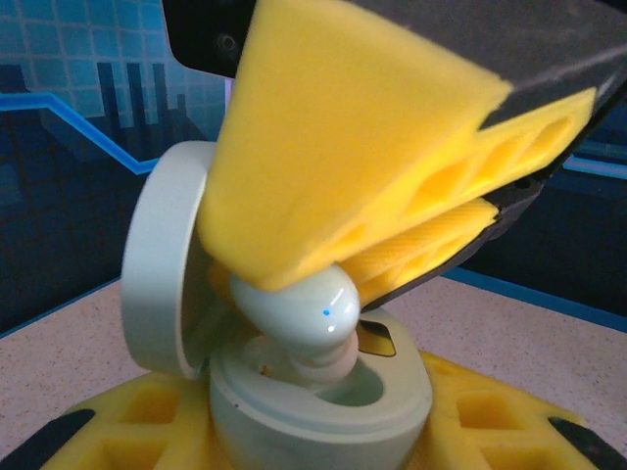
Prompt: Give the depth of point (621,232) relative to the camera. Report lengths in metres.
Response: 0.547 metres or so.

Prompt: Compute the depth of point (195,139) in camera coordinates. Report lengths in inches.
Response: It's roughly 25.9 inches from the lens.

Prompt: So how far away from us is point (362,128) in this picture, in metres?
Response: Around 0.042 metres.

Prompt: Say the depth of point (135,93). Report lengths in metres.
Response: Approximately 0.537 metres.

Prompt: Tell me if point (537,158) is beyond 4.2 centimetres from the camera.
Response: Yep.

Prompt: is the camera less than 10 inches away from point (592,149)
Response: Nope.

